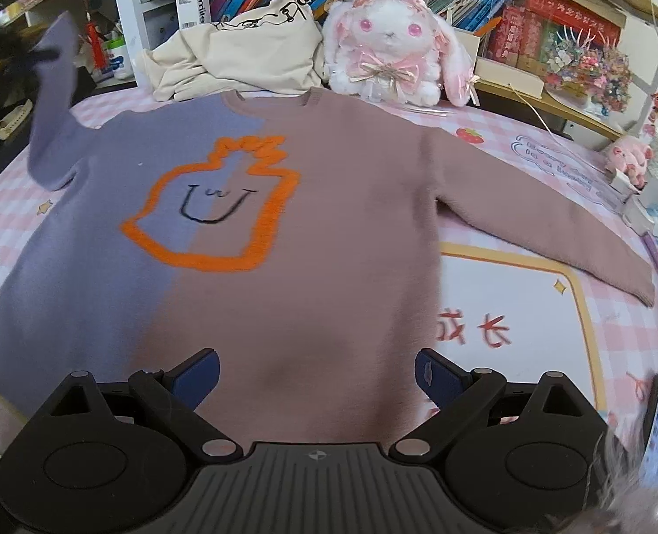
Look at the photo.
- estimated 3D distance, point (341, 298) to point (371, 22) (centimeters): 34.7
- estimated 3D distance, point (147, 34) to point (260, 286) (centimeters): 60.7
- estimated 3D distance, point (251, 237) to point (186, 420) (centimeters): 18.8
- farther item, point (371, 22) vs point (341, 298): point (371, 22)
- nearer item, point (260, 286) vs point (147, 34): point (260, 286)
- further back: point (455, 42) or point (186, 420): point (455, 42)
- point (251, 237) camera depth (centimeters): 24.0
